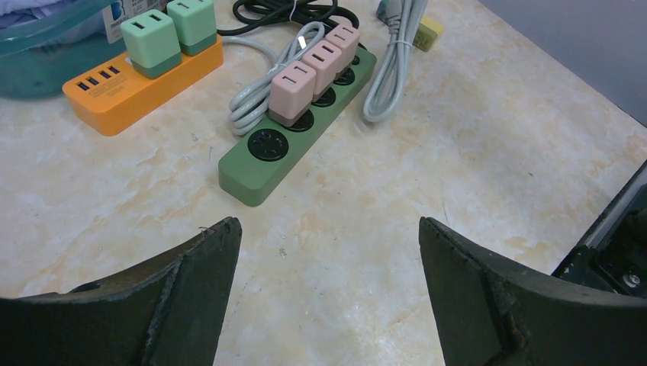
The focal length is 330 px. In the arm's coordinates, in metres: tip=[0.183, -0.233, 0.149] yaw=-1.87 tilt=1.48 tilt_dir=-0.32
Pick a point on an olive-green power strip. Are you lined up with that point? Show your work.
Olive-green power strip: pixel (262, 159)
Where the gripper would land, going straight down: (293, 305)
Error right in the image: about -0.040 m
Error up in the image: about 0.112 m
Image right, in the arm's axes = (cos(yaw), sin(yaw)) = (cos(-1.87), sin(-1.87)) = (-0.295, -0.956)
Image up, in the arm's axes = (-sin(yaw), cos(yaw)) = (0.956, -0.295)
Move = error right * image right + error up * image up = -0.040 * (-0.295, -0.956) + 0.112 * (0.956, -0.295) = (0.119, 0.005) m
Target = tip + move = (0.183, -0.233) + (0.119, 0.005) = (0.302, -0.228) m
Distance to move = sqrt(0.119^2 + 0.005^2) = 0.119 m
Lined up (within 0.02 m)? 0.119 >= 0.02, so no
